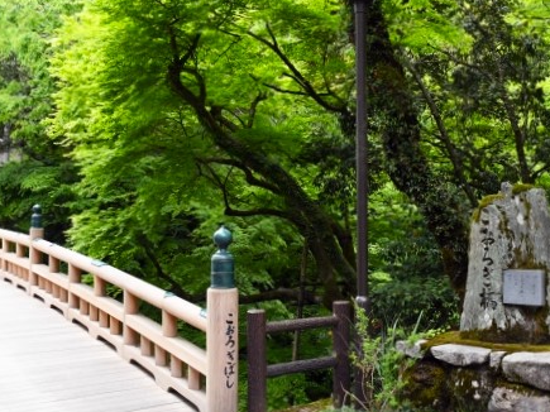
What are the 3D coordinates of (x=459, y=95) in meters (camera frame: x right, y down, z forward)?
(2.66, -1.59, 9.90)

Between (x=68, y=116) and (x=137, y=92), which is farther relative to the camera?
(x=68, y=116)

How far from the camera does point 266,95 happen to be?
1192 centimetres

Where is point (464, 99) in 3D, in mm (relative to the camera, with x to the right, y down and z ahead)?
(2716, -1530, 9835)

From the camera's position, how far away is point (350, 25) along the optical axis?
991cm

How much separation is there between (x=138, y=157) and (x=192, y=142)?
0.96 metres

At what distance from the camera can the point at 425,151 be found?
1105 centimetres

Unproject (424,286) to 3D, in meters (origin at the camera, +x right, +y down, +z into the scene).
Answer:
(2.08, 1.12, 9.65)

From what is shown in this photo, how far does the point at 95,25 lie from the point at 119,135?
6.77 ft

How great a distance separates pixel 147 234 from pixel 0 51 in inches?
308

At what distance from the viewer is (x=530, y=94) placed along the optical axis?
31.3 feet

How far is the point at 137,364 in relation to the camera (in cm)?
789

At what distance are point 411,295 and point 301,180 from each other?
435 centimetres

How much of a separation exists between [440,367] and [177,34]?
5.96 m

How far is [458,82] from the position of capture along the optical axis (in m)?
9.87

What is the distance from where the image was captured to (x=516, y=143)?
975cm

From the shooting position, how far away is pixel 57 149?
19.2 metres

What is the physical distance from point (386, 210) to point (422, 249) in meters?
2.17

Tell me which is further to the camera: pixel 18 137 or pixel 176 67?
pixel 18 137

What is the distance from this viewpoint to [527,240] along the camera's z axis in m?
6.61

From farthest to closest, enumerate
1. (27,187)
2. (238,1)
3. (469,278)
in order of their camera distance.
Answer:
(27,187) > (238,1) > (469,278)

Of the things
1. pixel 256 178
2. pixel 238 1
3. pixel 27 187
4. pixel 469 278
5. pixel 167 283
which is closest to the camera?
pixel 469 278

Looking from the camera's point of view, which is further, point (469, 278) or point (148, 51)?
point (148, 51)
